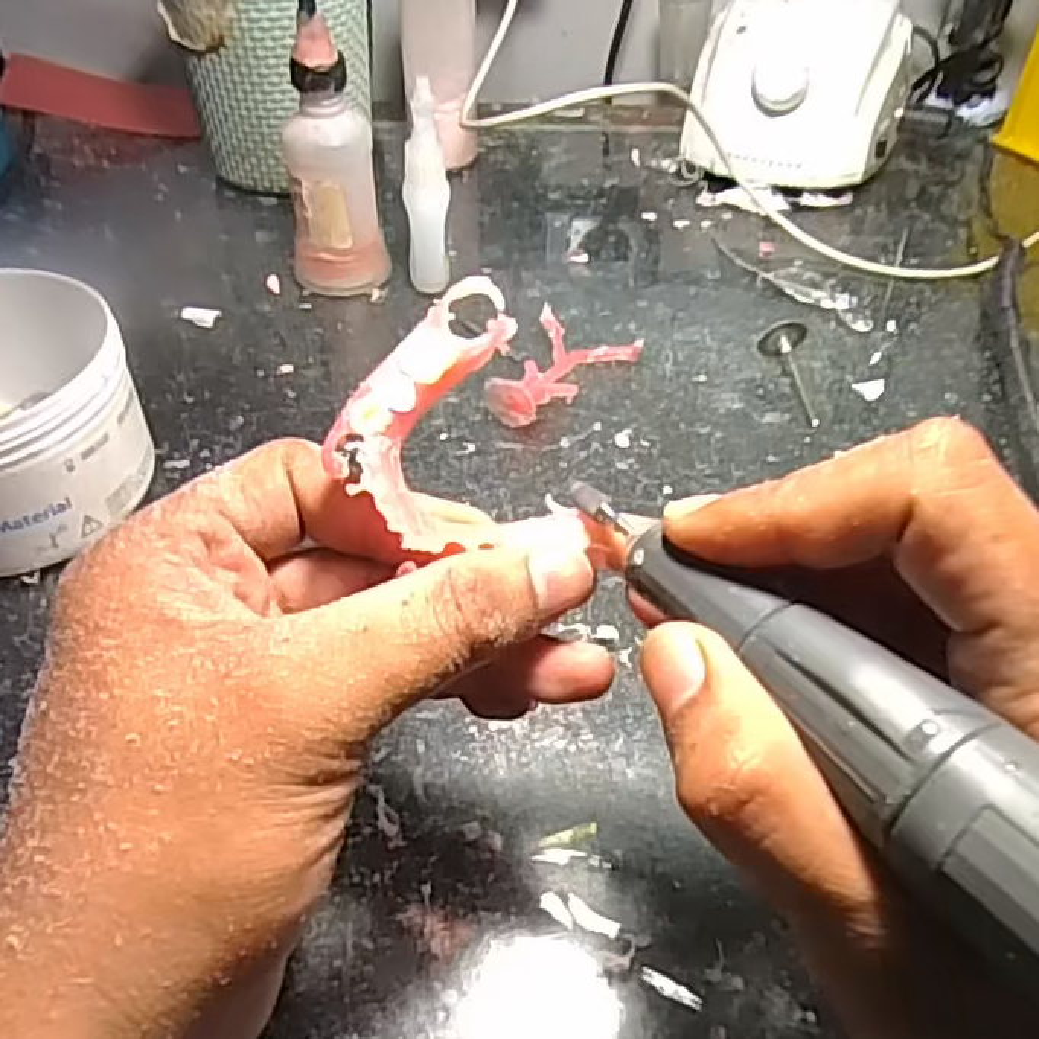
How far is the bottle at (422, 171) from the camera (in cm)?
40.8
